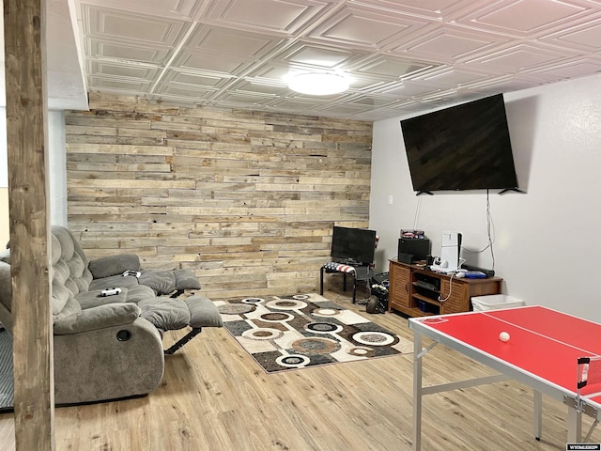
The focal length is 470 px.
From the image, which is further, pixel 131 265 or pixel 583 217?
pixel 131 265

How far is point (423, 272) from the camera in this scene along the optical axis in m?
5.00

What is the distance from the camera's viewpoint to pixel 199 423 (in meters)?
2.89

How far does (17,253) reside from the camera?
1946mm

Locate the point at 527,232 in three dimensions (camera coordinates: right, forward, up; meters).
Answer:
(2.11, 4.33, -0.07)

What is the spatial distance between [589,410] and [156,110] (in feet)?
16.8

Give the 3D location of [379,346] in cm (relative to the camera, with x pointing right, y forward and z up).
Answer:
(74, 434, -112)

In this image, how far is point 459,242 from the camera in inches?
189

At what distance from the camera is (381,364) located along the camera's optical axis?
12.8ft

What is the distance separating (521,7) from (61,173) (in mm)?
4738

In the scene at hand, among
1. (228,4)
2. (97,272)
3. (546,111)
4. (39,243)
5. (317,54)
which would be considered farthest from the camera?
(97,272)

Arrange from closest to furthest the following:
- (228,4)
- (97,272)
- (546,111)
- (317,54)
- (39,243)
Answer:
(39,243) < (228,4) < (317,54) < (546,111) < (97,272)

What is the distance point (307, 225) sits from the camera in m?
6.41

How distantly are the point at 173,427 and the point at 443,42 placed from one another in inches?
117

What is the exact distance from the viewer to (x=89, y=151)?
207 inches

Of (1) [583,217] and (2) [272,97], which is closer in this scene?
(1) [583,217]

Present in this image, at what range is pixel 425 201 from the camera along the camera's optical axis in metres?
5.63

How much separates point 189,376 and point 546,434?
2.47m

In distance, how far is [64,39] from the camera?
279 cm

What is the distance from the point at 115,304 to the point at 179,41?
1.84 meters

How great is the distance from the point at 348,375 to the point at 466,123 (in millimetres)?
2721

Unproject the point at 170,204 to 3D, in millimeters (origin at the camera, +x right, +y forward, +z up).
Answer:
(-1576, 5652, 256)

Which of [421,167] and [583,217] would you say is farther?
[421,167]
